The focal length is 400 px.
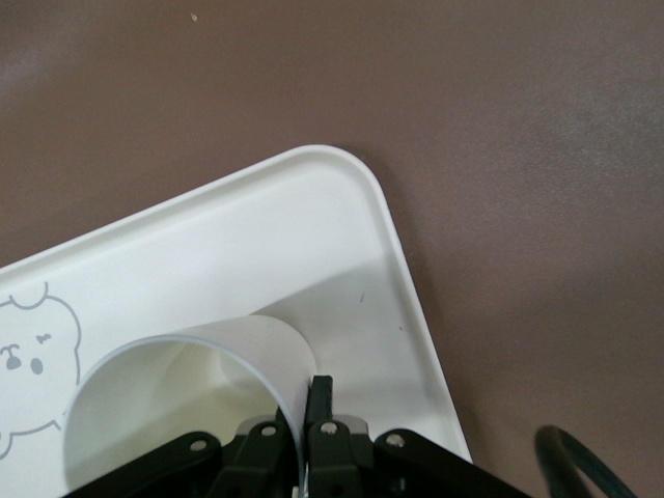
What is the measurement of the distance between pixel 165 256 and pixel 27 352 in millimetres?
109

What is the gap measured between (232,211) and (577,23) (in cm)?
17.6

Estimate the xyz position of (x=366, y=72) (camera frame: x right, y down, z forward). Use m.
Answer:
(0.015, -0.085, 0.189)

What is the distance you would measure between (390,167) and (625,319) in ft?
0.398

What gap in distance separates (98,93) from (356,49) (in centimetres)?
14.4

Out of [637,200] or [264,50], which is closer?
[637,200]

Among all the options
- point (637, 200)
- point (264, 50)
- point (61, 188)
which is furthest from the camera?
point (61, 188)

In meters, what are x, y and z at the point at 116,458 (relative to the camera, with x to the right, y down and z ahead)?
(-0.082, 0.079, 0.151)

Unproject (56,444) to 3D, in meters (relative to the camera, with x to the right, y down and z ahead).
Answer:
(-0.162, 0.113, 0.231)

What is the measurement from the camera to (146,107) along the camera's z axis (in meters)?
0.213

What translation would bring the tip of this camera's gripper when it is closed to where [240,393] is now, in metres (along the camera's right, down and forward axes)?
(-0.038, 0.014, 0.044)

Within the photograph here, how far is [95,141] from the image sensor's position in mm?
220

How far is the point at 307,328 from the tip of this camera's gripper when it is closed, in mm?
39

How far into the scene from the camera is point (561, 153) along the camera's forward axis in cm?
17.3

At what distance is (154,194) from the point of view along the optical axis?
8.44 inches

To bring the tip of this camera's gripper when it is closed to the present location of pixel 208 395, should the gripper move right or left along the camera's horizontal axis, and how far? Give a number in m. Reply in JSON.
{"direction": "left", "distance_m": 0.052}

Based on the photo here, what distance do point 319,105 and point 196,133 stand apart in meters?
0.066

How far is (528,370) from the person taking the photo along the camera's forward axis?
18.0 centimetres

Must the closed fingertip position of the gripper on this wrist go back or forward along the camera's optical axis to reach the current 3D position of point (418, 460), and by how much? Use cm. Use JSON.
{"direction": "back", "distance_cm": 6.3}

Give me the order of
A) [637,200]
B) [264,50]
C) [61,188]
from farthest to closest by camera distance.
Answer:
[61,188]
[264,50]
[637,200]

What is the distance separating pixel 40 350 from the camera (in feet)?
0.757

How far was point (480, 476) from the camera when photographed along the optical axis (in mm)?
94

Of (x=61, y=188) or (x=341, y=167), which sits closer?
(x=341, y=167)

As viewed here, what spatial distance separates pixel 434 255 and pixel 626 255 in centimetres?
8.0

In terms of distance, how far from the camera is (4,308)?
0.234m

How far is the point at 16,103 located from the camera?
22.9 cm

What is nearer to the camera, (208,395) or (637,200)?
(637,200)
